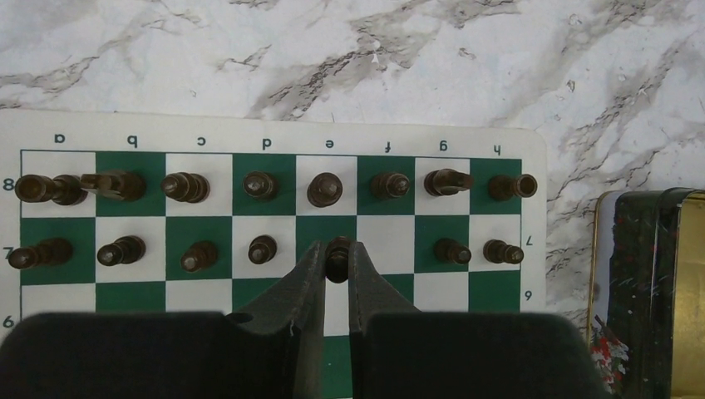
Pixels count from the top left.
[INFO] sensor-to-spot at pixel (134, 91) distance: 8 inches
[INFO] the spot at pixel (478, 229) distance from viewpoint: 9 inches
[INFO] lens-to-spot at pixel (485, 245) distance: 9 inches
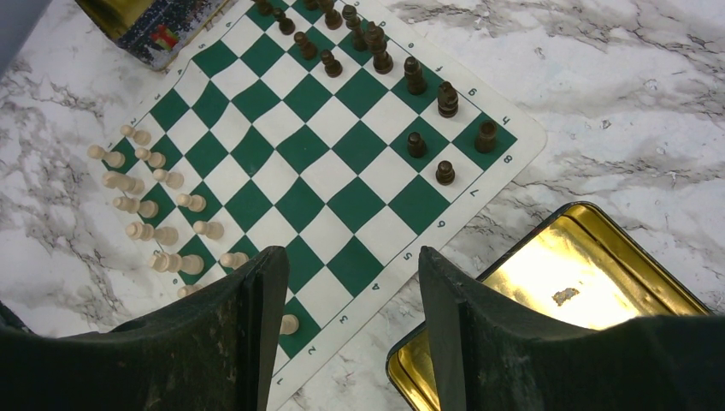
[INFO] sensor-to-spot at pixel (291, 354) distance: 12 inches
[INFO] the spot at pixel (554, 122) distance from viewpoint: 12 inches
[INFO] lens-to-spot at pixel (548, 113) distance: 12 inches
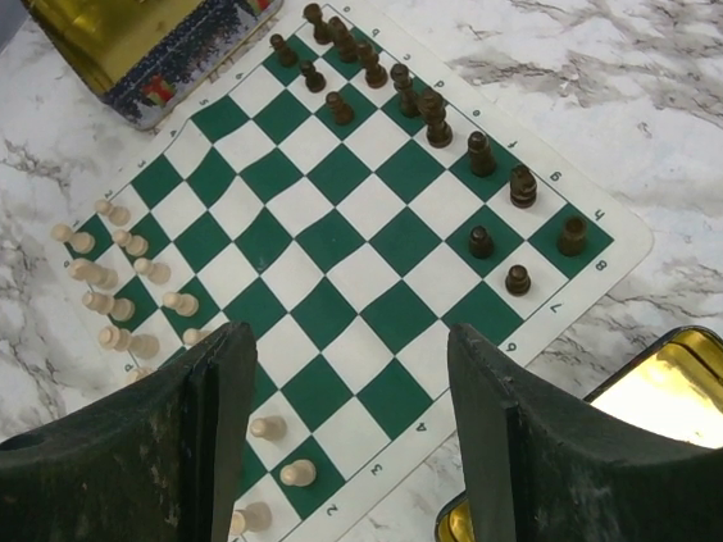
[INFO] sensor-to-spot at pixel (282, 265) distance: 16 inches
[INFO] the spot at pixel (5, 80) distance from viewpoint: 21 inches
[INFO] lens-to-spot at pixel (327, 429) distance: 14 inches
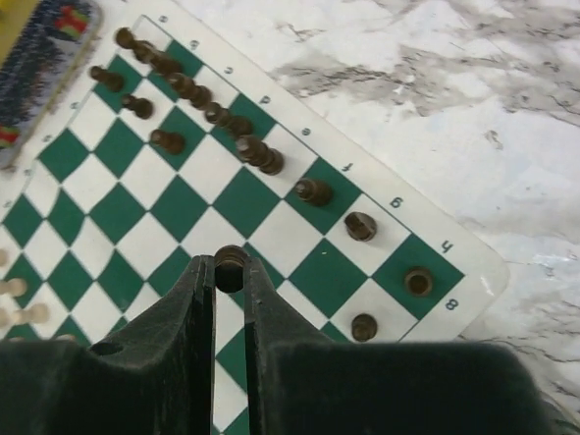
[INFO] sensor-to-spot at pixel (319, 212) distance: 11 inches
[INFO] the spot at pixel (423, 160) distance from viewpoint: 10 inches
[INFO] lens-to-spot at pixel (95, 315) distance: 13 inches
